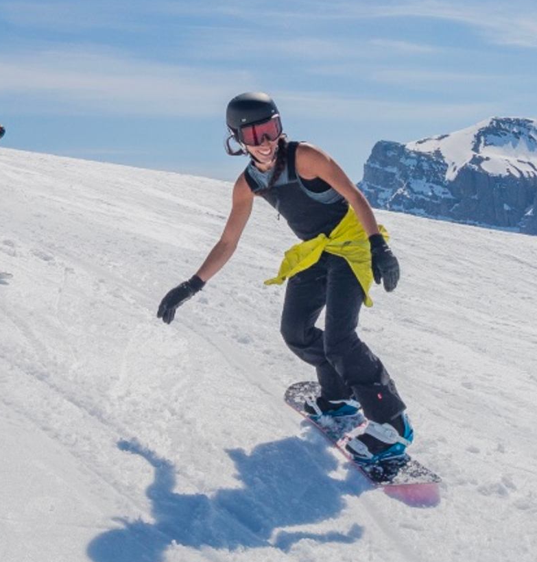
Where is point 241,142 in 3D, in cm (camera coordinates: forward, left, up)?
(564, 20, 100)

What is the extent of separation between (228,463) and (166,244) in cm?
685

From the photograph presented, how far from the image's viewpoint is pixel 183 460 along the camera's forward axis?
529cm

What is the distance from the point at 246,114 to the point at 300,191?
706mm

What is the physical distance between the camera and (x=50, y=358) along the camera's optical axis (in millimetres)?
6353

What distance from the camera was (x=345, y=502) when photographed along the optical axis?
16.6 feet

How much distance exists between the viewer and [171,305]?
5.92 m

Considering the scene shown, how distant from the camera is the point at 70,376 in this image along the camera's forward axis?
6124mm

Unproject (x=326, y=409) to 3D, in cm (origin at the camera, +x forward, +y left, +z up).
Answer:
(632, -46, -103)

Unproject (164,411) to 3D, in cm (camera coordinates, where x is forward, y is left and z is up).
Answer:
(595, 79, -98)

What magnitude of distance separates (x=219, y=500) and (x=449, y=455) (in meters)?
1.96

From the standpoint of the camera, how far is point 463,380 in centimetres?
805

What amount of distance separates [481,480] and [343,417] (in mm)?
1220

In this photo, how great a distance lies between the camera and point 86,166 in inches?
758

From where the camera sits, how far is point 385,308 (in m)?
10.8

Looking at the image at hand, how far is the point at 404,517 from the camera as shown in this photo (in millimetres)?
4896

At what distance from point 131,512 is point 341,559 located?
1.20 m
